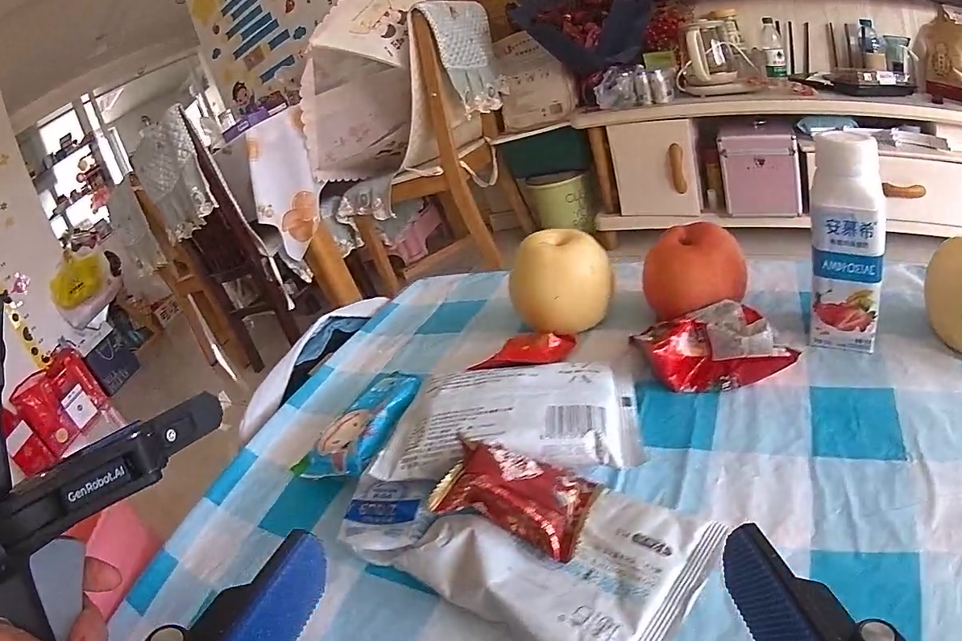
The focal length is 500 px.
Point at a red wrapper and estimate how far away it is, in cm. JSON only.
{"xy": [527, 498], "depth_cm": 21.4}
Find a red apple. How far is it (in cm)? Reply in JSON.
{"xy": [694, 269], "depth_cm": 30.7}
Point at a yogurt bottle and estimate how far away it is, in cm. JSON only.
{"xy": [847, 240], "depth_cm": 23.4}
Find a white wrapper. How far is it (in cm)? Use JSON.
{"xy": [605, 609], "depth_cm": 18.5}
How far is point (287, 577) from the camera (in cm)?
8.9
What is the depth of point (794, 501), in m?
0.213
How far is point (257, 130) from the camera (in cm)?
110.1
